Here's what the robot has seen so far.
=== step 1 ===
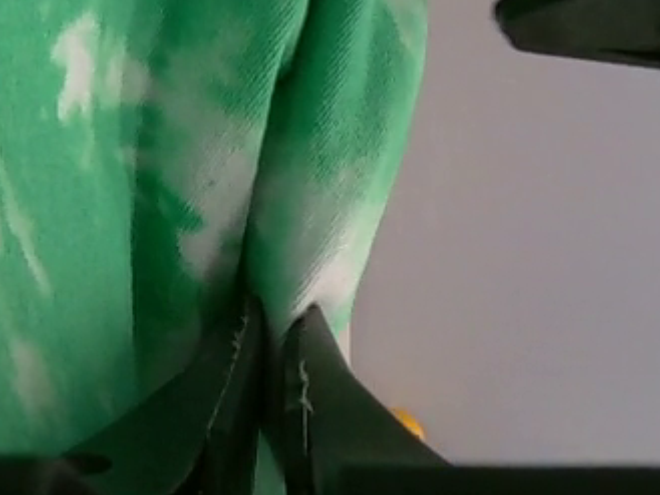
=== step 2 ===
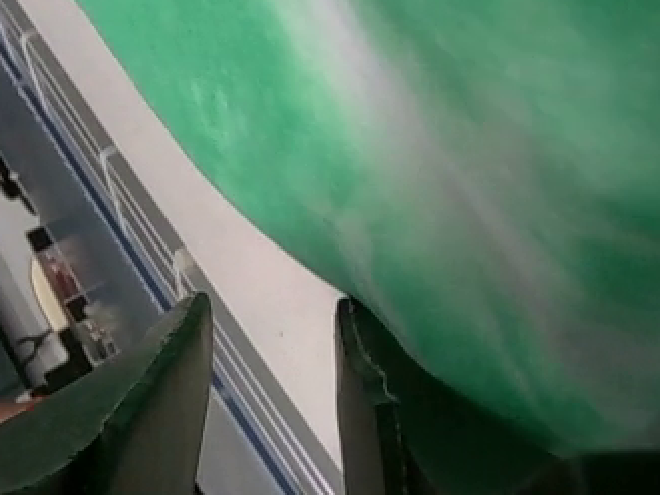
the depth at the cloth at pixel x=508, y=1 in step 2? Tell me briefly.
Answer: Looks like 7.9 cm.
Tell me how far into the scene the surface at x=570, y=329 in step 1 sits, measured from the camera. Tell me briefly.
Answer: Roughly 68.6 cm.
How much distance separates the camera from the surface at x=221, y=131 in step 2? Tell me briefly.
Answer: Looks like 14.5 cm.
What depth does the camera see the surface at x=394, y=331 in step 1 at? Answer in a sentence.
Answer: It's 70.4 cm away.
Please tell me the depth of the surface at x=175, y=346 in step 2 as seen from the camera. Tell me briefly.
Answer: Estimated at 11.7 cm.
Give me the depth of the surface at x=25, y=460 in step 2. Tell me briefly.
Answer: Estimated at 7.4 cm.
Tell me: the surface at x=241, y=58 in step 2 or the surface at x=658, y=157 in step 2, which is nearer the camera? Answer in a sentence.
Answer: It looks like the surface at x=658, y=157 in step 2 is nearer.
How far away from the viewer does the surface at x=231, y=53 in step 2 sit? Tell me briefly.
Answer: About 13.0 cm.
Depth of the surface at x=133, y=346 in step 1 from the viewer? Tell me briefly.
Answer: 13.4 cm or so.
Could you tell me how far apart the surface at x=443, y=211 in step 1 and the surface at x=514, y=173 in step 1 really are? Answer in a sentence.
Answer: The distance is about 6.5 cm.
